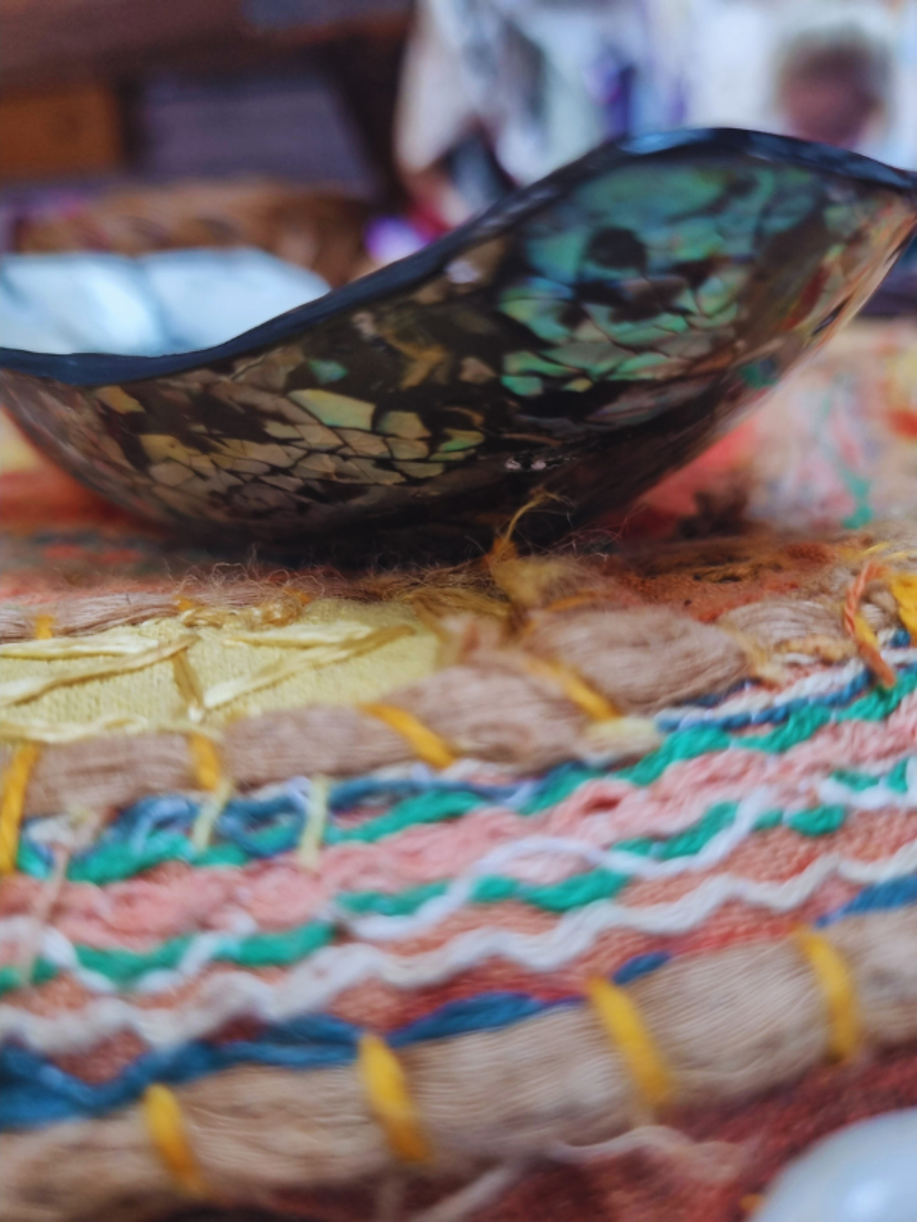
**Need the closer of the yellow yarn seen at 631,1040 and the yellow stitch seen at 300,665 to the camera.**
yellow yarn

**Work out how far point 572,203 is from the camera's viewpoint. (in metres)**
0.089

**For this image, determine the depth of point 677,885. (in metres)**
0.096

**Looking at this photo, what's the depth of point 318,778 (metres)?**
0.099

